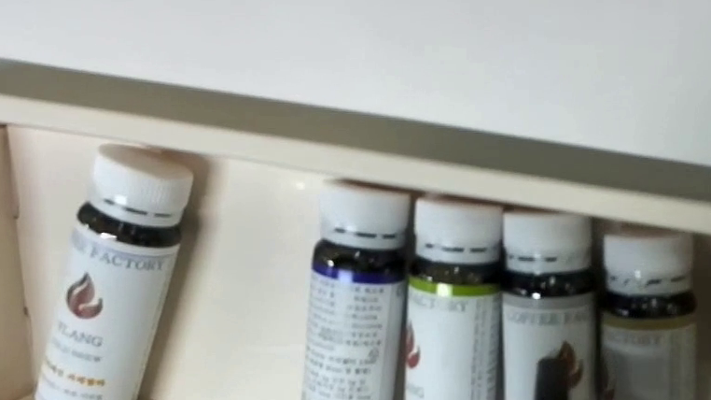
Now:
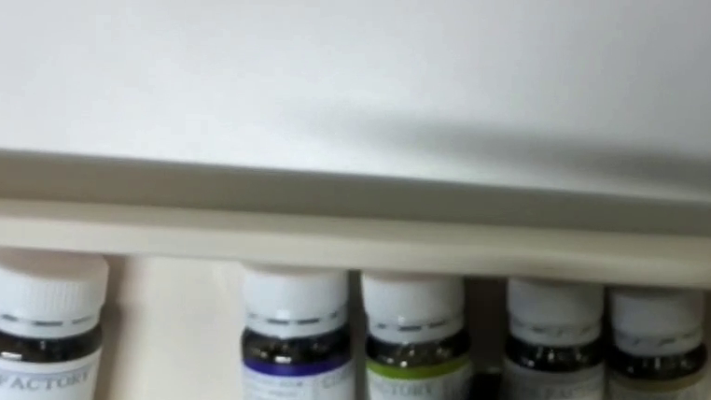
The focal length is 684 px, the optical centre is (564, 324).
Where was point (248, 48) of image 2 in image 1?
[410, 37]
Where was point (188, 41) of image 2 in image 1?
[363, 32]
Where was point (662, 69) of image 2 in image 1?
out of view
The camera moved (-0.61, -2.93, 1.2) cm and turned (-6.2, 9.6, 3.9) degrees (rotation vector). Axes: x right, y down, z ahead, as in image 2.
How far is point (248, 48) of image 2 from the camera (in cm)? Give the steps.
Match in image 1: (410, 37)
Lens distortion: small
Corrected for the turn = (410, 37) rotated by (6.2, -9.6, -3.9) degrees = (246, -58)
Disparity in y = -58 - 48 = -106 px
Pixels from centre = -58 - 324 = -382 px
Depth = (focal length * move down - pixels from centre * move ahead) / disparity = (684 * (-2.93) - (-382) * 1.2) / (-106) = (-2004.12 - (-458.4)) / (-106) = -1545.72 / (-106) = 14.6 cm
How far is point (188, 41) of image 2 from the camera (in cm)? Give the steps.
Match in image 1: (363, 32)
Lens distortion: small
Corrected for the turn = (363, 32) rotated by (6.2, -9.6, -3.9) degrees = (190, -65)
Disparity in y = -65 - 41 = -106 px
Pixels from centre = -65 - 324 = -389 px
Depth = (focal length * move down - pixels from centre * move ahead) / disparity = (684 * (-2.93) - (-389) * 1.2) / (-106) = (-2004.12 - (-466.8)) / (-106) = -1537.32 / (-106) = 14.5 cm
